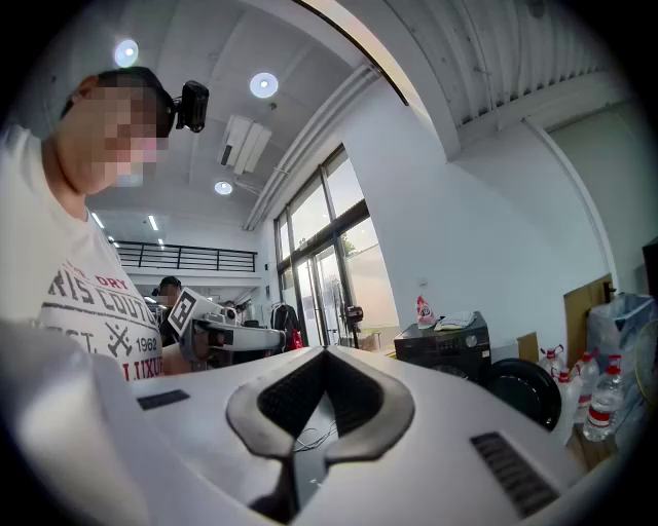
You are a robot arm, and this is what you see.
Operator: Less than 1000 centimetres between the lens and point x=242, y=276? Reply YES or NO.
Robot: YES.
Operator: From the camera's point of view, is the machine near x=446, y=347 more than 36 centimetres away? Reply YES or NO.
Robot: YES.
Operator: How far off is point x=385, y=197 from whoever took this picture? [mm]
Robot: About 1854 millimetres.
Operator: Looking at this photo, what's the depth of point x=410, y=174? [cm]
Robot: About 158 centimetres.
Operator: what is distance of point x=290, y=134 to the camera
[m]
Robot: About 2.99 metres.
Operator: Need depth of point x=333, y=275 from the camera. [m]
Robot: About 2.95 metres.
